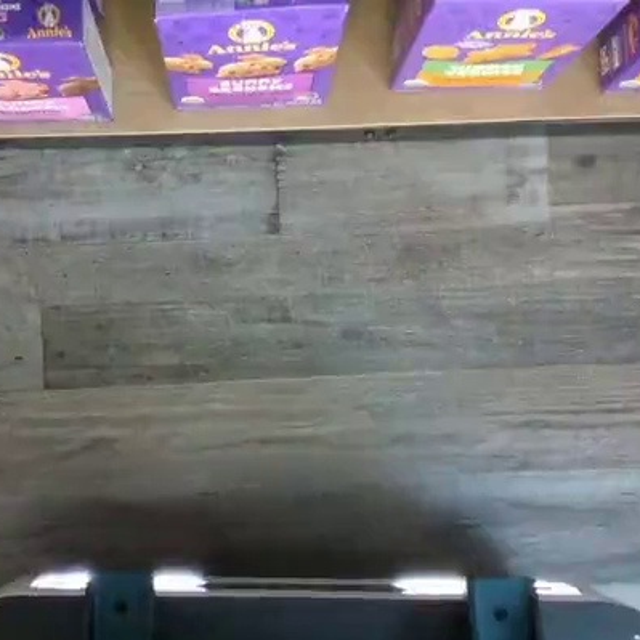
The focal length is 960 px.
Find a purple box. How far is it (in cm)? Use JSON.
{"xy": [231, 52], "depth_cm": 75.3}
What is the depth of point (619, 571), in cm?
93.0
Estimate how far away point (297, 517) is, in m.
0.940
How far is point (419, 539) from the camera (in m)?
0.936
